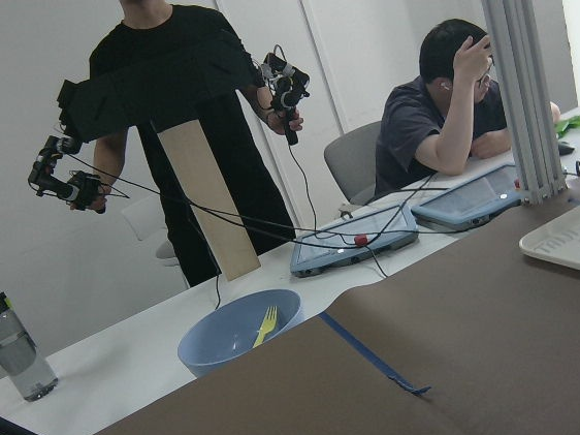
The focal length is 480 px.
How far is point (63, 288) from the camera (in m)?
2.208
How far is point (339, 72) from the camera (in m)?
2.570
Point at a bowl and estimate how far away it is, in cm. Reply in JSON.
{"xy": [225, 335], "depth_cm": 77.9}
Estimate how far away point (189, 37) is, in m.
1.256
